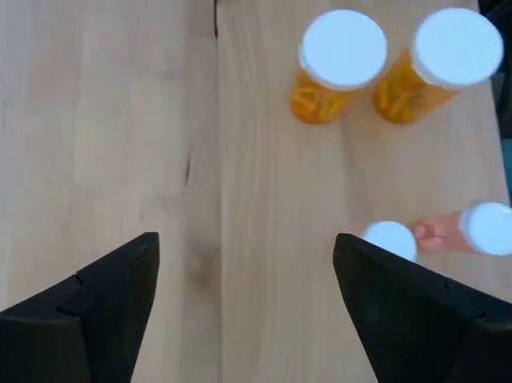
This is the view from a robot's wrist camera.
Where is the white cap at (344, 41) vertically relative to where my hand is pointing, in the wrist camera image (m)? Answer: up by 0.070 m
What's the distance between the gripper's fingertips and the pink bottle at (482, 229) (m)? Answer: 0.138 m
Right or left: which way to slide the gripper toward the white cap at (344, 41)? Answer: right
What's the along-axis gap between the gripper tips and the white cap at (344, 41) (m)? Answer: 0.108 m
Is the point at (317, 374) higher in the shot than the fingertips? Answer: no
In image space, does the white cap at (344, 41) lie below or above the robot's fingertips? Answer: above
